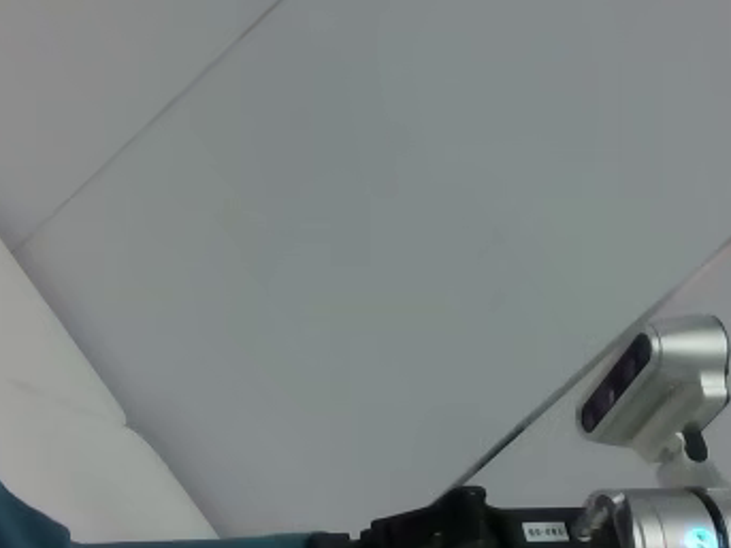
The range from the camera to the surface at (x=725, y=184) is 88.0cm.
Between the surface at (x=725, y=184) and the surface at (x=325, y=500), the distance is 34.6cm.
Relative to the camera, the surface at (x=56, y=308) sits at a depth of 100.2cm.
